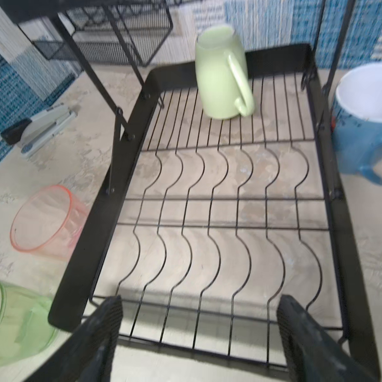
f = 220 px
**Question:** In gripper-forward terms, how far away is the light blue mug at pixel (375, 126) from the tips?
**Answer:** 15.0 cm

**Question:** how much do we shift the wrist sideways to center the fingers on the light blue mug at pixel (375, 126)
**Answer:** Right 17.0 cm

